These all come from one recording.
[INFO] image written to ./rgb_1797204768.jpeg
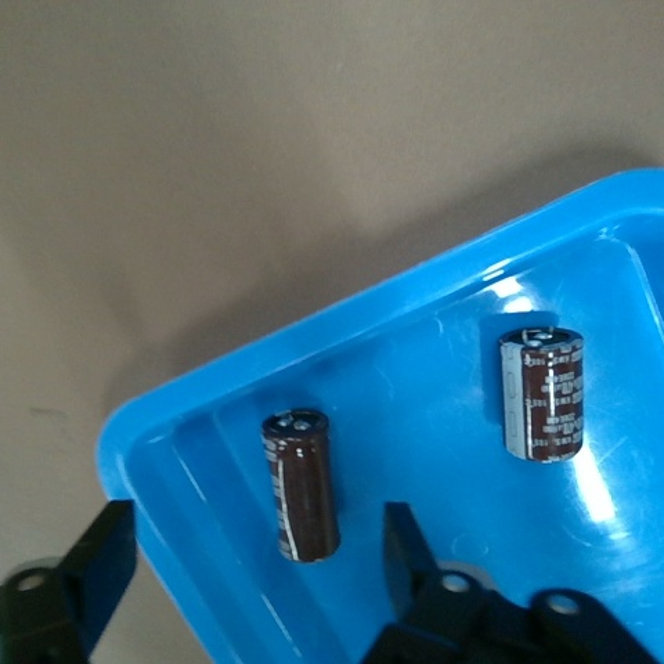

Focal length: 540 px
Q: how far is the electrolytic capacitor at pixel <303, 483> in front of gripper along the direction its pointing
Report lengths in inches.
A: Approx. 2.2in.
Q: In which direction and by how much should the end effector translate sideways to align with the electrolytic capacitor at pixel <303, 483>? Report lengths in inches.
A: 0.6in right.
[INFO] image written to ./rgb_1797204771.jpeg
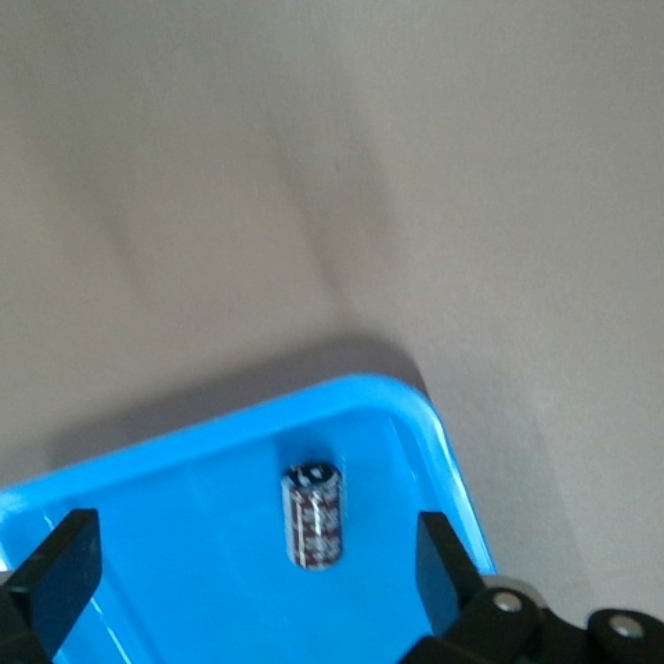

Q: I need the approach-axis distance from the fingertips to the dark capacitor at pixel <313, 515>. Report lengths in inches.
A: Approx. 3.8in.
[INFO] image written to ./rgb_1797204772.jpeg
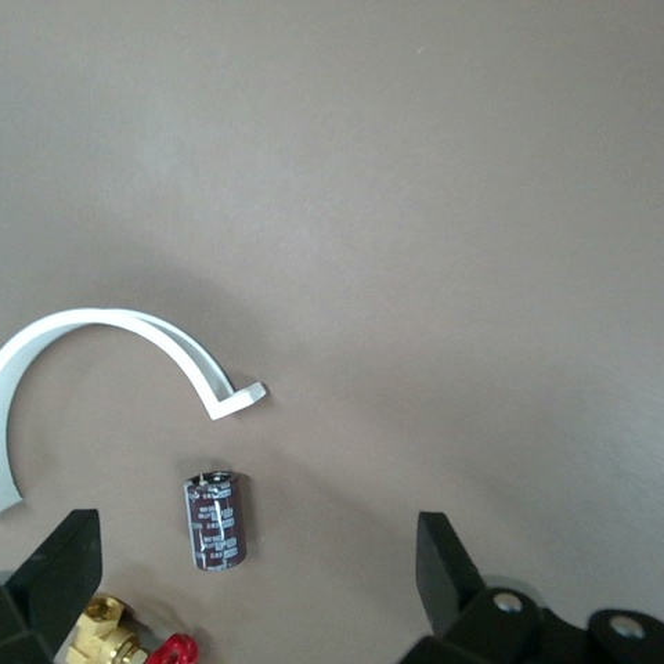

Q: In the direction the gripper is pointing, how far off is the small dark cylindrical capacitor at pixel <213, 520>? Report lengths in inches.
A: Approx. 4.6in.
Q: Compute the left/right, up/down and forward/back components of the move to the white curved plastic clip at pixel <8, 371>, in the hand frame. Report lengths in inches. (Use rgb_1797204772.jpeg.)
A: 6.2in left; 1.2in up; 6.0in forward.
